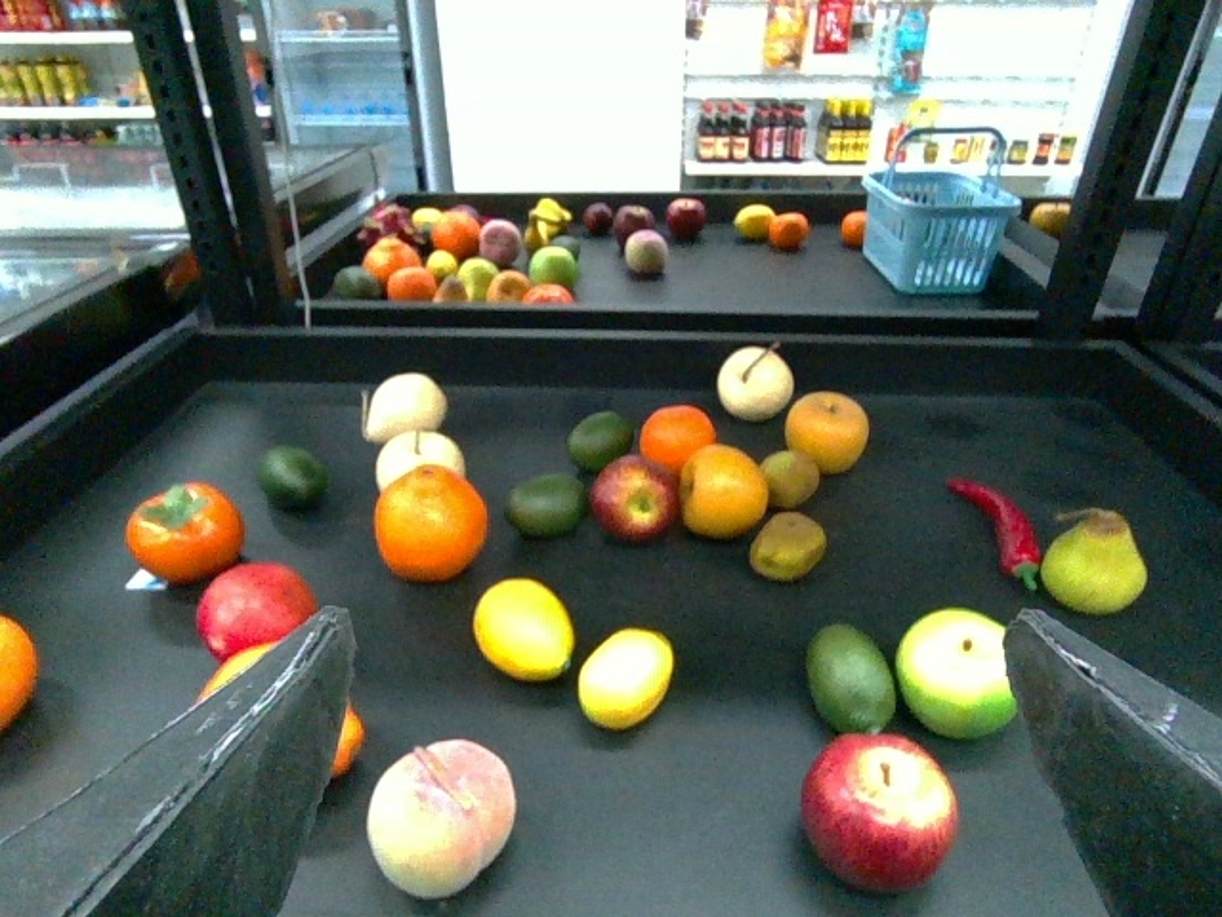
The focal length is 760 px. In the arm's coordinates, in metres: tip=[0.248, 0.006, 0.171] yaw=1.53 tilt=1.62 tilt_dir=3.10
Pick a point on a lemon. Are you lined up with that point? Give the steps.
Lemon: pixel (629, 677)
Spot straight below the gripper: below the picture
Gap right in the picture ≈ -0.006 m
Gap up in the picture ≈ 0.313 m
Picture right, in the arm's axes = (cos(yaw), sin(yaw)) = (cos(1.53), sin(1.53)) = (0.041, 0.999)
Picture up, in the arm's axes = (-sin(yaw), cos(yaw)) = (-0.999, 0.041)
Move = gap right · picture right + gap up · picture up = -0.006 · (0.041, 0.999) + 0.313 · (-0.999, 0.041) = (-0.313, 0.007) m
New position = tip + move = (0.248, 0.006) + (-0.313, 0.007) = (-0.065, 0.013) m
Length of the move = √((-0.313)² + 0.007²) = 0.313 m
Lined up (within 0.02 m)? 0.313 ≥ 0.02, so no
